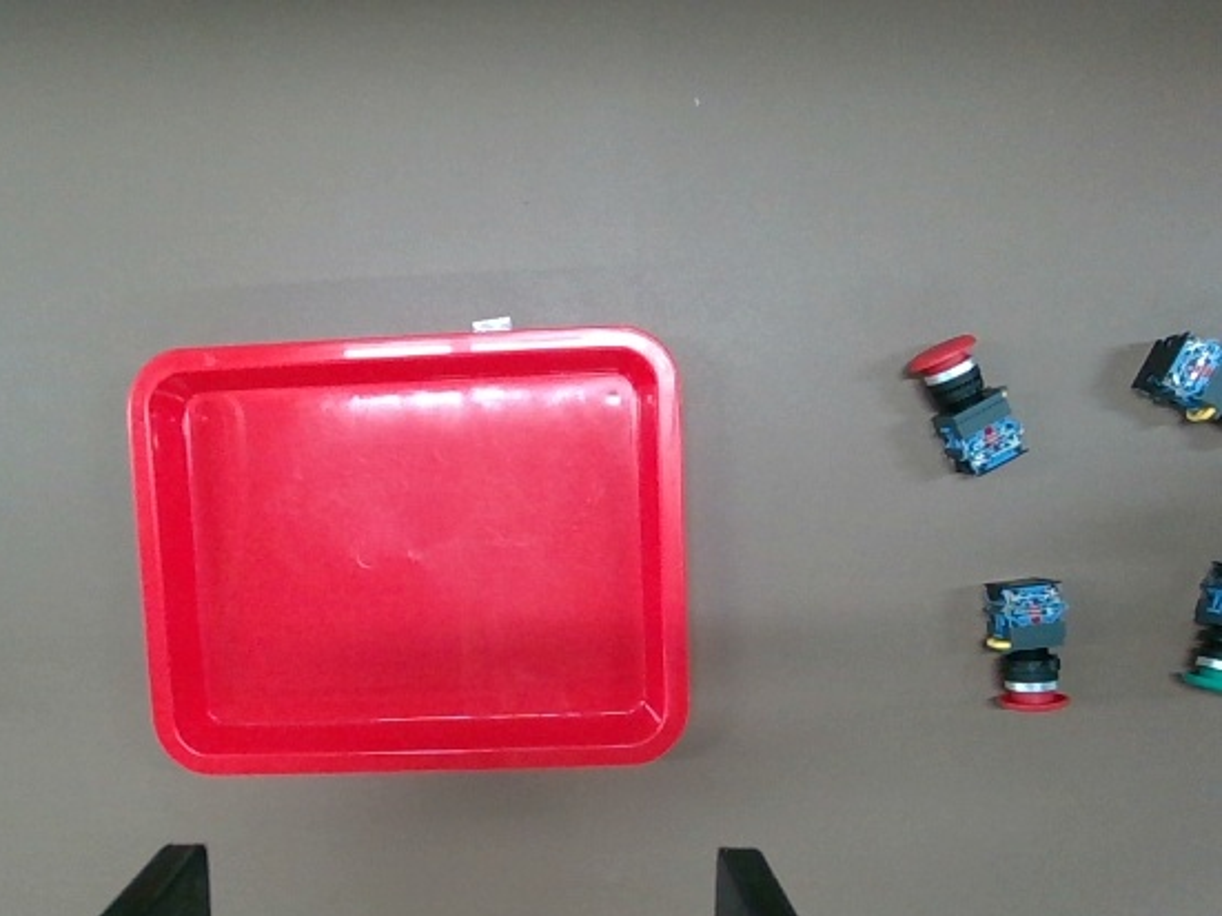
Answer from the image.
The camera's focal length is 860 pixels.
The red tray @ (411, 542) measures 32.7 cm across.
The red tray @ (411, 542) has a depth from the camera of 54.2 cm.
